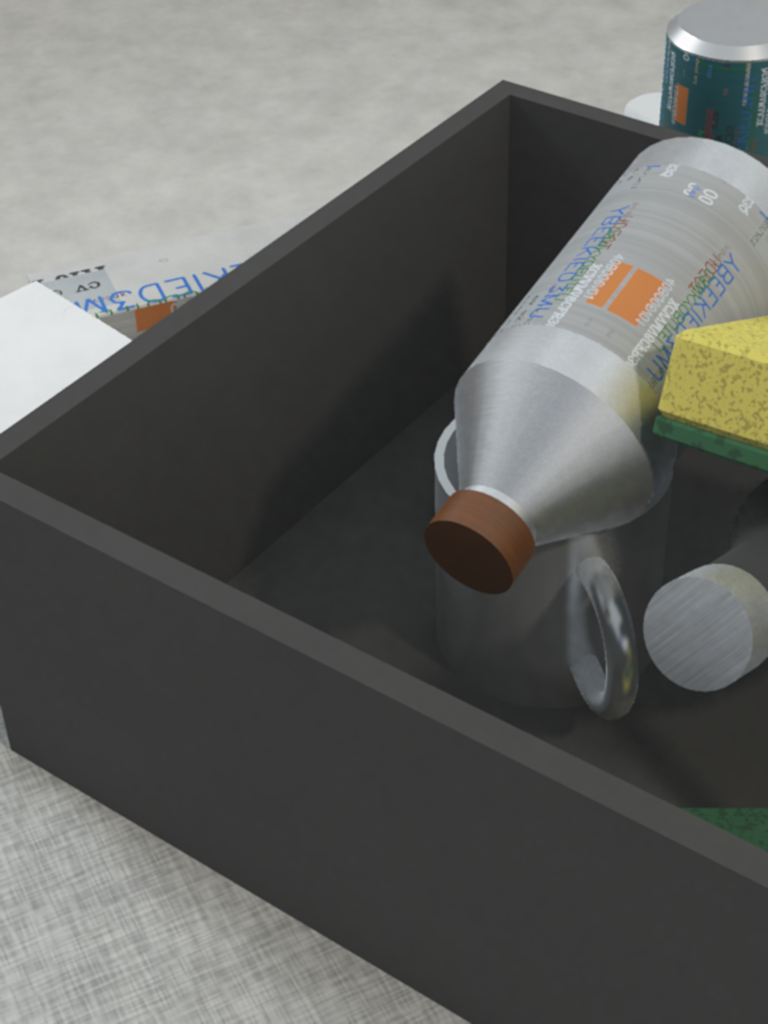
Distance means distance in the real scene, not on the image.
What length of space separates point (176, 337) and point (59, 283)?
19.1 cm

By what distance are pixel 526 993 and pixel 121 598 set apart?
156mm

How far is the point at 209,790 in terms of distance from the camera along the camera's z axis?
1.736 ft

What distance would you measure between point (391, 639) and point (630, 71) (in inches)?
85.63

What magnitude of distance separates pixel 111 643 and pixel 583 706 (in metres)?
0.17

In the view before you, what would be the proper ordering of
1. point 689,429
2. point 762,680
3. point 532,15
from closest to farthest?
point 689,429, point 762,680, point 532,15

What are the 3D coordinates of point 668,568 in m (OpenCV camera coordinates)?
(0.105, 0.021, 0.654)

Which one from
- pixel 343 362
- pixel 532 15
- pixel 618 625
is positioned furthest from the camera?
pixel 532 15

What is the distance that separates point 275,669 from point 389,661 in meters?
0.15

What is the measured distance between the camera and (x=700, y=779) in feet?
1.89

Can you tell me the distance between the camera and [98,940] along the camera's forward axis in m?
0.54

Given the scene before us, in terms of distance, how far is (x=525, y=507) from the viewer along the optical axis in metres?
0.51

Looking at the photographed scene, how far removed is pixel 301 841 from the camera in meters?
0.51

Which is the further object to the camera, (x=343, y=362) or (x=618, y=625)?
(x=343, y=362)

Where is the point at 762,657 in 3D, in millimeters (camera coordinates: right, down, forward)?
(98, 38, 457)

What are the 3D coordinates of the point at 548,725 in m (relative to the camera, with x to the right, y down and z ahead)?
(0.055, 0.072, 0.596)

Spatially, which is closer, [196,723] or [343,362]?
[196,723]

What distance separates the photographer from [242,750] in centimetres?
50.5

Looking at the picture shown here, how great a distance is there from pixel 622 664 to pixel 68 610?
168 millimetres

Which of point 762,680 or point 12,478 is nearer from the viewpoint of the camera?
point 12,478

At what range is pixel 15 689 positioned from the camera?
22.46 inches

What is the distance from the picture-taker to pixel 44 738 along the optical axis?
22.73 inches

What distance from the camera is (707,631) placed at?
1.482 feet
